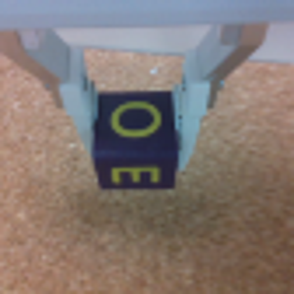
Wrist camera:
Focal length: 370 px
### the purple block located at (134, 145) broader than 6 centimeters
no

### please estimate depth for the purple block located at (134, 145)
16.0 centimeters

